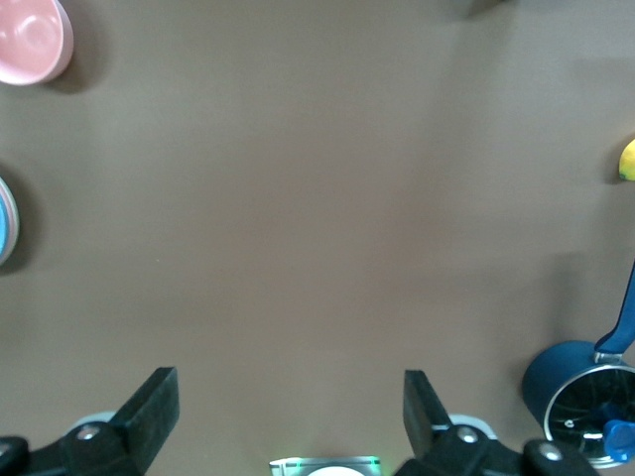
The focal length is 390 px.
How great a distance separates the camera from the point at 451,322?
0.608 meters

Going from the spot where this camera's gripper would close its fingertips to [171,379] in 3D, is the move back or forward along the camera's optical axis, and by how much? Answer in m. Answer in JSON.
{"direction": "back", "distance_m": 0.019}

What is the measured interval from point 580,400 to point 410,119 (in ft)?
1.577

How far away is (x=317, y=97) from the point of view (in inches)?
20.97

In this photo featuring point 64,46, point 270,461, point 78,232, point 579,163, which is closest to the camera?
point 64,46

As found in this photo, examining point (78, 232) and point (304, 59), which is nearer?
point (304, 59)

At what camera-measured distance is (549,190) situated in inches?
21.81

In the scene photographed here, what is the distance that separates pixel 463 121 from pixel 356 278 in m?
0.274

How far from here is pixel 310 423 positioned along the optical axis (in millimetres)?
662

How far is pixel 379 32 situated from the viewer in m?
0.511

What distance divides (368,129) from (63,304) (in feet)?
1.837

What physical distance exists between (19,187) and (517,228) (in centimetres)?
75.4

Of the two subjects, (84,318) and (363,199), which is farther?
(84,318)

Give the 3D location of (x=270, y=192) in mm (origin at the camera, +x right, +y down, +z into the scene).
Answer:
(-73, -69, 566)

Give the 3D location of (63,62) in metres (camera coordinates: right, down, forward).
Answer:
(-0.344, -0.237, 0.511)

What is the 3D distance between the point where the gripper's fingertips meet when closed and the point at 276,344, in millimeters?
480

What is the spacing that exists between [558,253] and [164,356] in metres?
0.648

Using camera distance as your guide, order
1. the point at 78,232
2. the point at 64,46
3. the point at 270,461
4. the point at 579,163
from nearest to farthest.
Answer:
1. the point at 64,46
2. the point at 579,163
3. the point at 78,232
4. the point at 270,461

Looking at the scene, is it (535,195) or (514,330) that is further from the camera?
(514,330)

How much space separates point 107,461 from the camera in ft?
0.311

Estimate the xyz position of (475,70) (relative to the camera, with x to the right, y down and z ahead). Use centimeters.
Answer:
(21.2, -23.0, 51.9)

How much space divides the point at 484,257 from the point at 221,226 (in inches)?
15.80

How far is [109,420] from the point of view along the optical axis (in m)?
0.113

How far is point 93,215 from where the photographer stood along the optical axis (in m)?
0.585

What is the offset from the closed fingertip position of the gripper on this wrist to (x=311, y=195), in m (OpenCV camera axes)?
(-0.002, -0.124, 0.401)

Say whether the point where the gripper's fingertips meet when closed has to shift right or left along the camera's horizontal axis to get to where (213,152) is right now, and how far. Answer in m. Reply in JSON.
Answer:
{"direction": "left", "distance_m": 0.143}

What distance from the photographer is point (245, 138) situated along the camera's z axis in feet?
1.802
